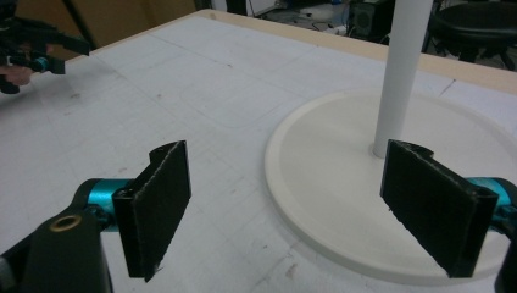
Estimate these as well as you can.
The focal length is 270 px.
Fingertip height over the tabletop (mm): 99
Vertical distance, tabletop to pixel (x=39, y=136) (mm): 0
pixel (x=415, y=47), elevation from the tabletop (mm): 103
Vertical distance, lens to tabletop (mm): 180
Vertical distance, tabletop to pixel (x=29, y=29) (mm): 96
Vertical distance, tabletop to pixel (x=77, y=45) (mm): 56
